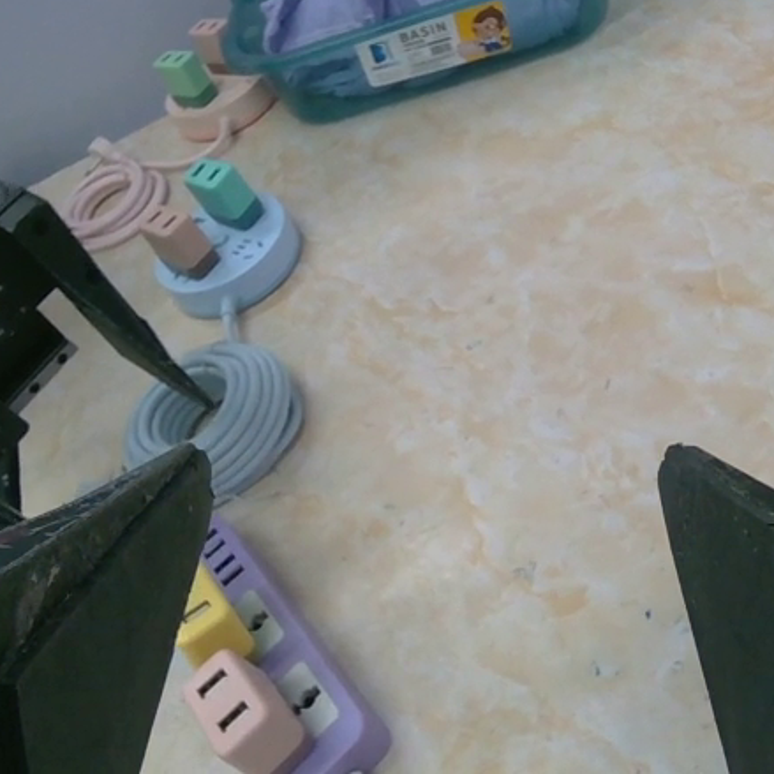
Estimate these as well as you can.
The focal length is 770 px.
Prompt: Would packing the yellow plug at pixel (214, 632) away shrink the tally of items right of the gripper in the camera's view?
Response: no

Prompt: Someone behind the camera is looking at the purple socket strip at pixel (353, 739). Which way should they turn their head to see the yellow plug at pixel (214, 632), left or right?
Response: left

